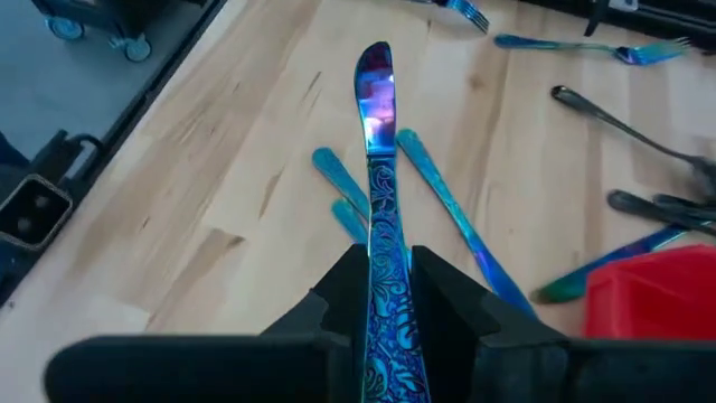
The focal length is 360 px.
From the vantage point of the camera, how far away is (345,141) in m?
0.33

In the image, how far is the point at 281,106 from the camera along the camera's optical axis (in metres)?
0.34

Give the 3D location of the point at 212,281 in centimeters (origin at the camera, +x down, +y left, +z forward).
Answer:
(6.1, 10.7, 26.9)

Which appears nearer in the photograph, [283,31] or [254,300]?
[254,300]

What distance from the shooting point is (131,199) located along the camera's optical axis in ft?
0.95

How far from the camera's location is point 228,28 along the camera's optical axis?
0.38 m

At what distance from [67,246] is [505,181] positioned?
1.178 feet

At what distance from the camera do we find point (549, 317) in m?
0.28

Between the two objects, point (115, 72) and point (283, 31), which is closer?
point (283, 31)

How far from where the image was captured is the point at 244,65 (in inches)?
14.26

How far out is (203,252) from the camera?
27.7cm

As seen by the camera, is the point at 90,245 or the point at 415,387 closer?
the point at 415,387

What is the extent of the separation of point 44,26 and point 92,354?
7.147ft

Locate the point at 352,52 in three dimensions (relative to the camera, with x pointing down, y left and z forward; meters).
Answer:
(-0.154, 0.004, 0.381)

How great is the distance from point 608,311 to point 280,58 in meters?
0.35

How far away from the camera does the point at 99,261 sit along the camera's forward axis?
26.9 cm
